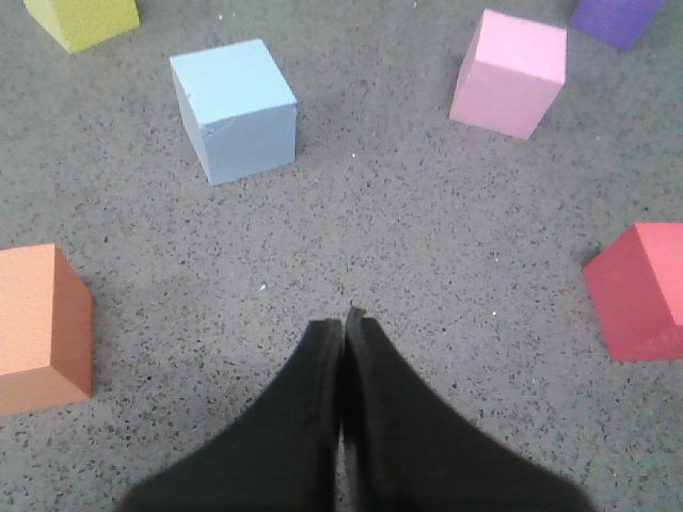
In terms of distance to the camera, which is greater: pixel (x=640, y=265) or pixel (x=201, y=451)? Pixel (x=640, y=265).
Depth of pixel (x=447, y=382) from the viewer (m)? 0.297 m.
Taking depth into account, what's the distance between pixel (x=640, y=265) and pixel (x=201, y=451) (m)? 0.287 m.
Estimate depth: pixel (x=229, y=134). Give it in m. 0.313 m.
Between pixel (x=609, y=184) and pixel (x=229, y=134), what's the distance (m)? 0.275 m.
